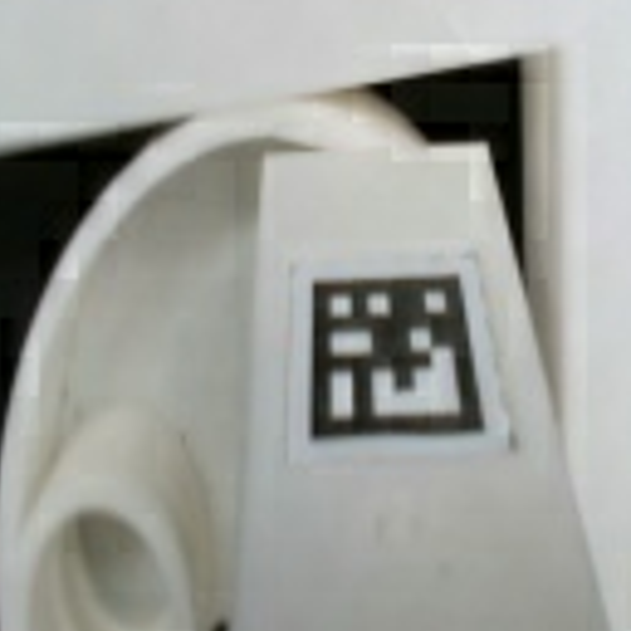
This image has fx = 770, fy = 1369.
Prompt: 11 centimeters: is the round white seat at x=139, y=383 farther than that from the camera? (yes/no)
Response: yes

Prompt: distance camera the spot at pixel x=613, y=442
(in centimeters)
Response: 13.9 centimeters

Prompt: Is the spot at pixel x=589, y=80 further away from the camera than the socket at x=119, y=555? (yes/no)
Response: no

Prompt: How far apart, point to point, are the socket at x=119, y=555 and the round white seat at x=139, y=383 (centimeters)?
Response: 2.2 centimeters

